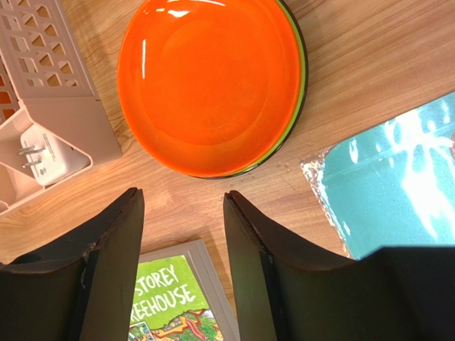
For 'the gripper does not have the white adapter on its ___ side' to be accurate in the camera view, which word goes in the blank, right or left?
Right.

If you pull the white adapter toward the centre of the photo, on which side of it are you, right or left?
Right.

